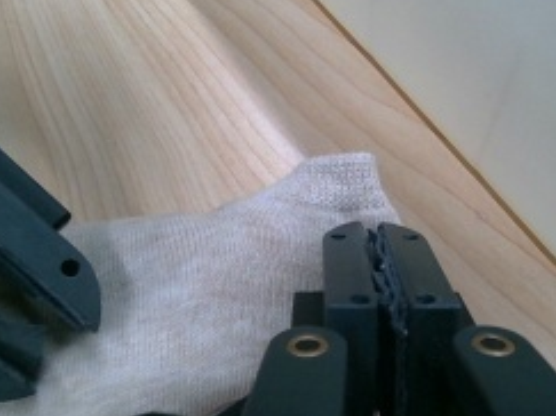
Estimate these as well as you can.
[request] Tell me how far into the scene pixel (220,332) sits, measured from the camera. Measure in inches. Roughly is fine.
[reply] 3 in.
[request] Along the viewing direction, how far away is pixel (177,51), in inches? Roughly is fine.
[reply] 7 in.
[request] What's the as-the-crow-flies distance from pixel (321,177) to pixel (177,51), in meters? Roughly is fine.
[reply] 0.11 m.
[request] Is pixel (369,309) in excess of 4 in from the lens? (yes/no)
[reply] No.
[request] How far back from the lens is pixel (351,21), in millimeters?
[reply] 173 mm.
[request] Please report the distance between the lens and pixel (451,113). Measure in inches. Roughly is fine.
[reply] 5 in.
